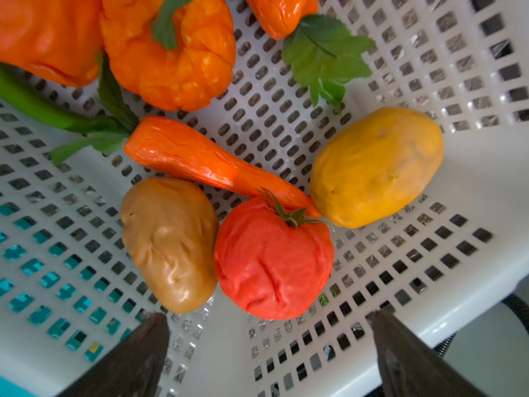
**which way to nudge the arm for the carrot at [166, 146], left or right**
Left.

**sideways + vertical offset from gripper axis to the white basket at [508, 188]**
Right 124 mm, up 40 mm.

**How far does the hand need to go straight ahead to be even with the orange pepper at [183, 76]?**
~68 mm.

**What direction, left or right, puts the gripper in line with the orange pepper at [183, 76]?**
Left.

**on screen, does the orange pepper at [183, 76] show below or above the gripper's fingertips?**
Above.

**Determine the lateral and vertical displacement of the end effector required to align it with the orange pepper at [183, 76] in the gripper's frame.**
Left 43 mm, up 88 mm.

